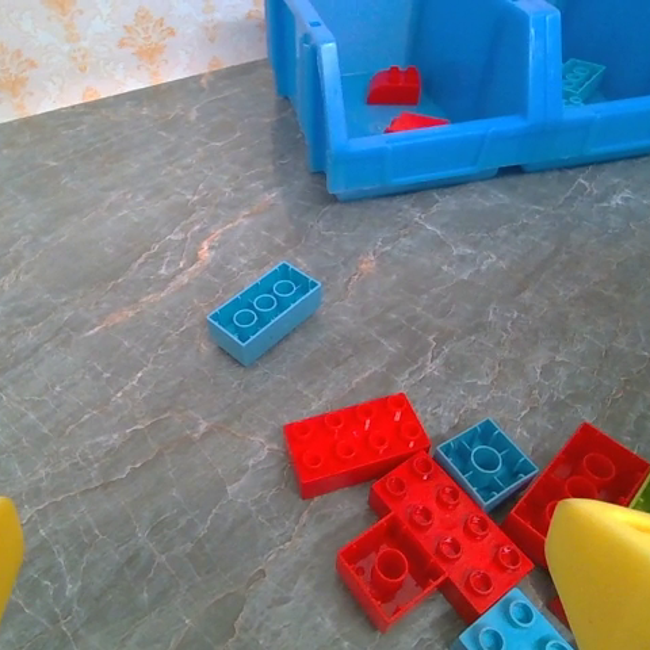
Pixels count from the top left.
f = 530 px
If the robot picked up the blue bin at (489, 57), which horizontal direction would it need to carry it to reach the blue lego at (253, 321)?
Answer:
left
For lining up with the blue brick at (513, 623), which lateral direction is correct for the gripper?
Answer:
right
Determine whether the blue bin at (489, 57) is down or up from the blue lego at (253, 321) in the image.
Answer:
up
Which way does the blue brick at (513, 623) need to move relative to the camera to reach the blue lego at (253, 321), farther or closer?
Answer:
farther
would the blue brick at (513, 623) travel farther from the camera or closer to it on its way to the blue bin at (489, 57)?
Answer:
farther
